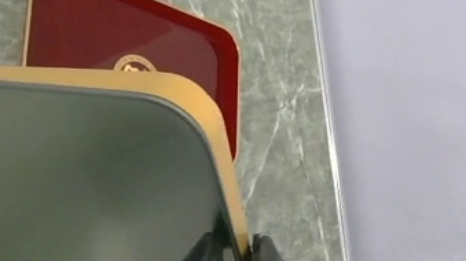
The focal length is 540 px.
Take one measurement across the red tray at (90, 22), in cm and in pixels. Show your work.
True size ≈ 23.7 cm
Edges: (29, 3), (239, 97)
Apparent size = √((239 − 29)² + (97 − 3)²) = 230 px
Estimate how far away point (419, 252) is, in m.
0.736
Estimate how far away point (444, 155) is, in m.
0.701
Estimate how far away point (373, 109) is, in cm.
77.1
